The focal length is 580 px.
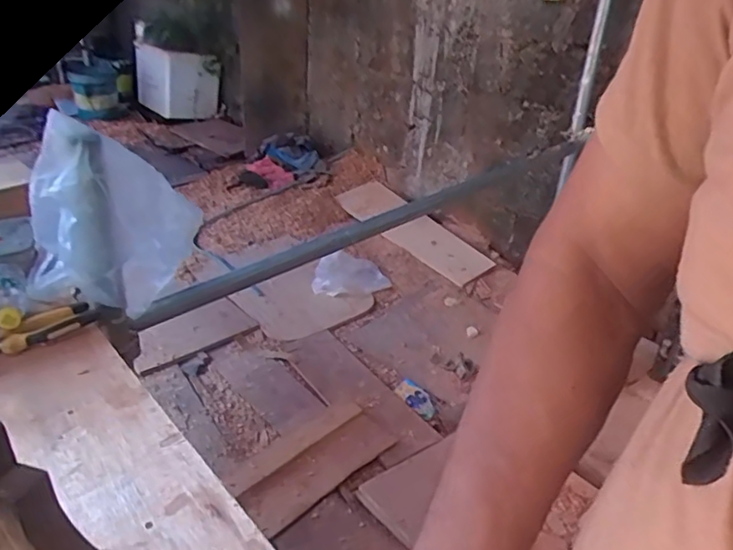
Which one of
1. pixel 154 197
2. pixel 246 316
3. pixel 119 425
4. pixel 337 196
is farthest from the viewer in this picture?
pixel 337 196

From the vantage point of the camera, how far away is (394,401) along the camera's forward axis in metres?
1.802

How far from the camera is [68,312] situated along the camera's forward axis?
885mm

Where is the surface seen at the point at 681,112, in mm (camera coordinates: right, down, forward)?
(135, -70, 248)

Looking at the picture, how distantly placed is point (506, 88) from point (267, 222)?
1.190 metres

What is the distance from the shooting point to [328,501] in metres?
1.461

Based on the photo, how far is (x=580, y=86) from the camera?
77.41 inches

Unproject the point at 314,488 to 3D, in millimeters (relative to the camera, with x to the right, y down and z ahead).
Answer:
(-132, 546, 1481)

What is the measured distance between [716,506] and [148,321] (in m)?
1.062

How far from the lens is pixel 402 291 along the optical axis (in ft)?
7.552

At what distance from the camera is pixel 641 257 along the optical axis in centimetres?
30.2

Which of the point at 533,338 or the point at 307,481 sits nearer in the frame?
the point at 533,338

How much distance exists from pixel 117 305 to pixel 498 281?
173.0 centimetres

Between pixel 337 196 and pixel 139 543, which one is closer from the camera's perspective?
pixel 139 543

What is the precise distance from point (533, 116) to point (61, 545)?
224.0cm

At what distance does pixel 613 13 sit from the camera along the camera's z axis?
6.025 feet

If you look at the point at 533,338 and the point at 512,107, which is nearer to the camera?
the point at 533,338

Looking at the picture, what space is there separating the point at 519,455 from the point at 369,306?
194.3cm

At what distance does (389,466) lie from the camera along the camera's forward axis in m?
1.573

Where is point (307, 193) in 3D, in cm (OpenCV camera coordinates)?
(-29.3, -40.2, 286.0)

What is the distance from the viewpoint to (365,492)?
1.502m

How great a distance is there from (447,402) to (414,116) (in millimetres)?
1437

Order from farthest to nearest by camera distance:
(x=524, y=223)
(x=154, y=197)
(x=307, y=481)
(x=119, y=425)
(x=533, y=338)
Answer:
(x=524, y=223) → (x=307, y=481) → (x=154, y=197) → (x=119, y=425) → (x=533, y=338)
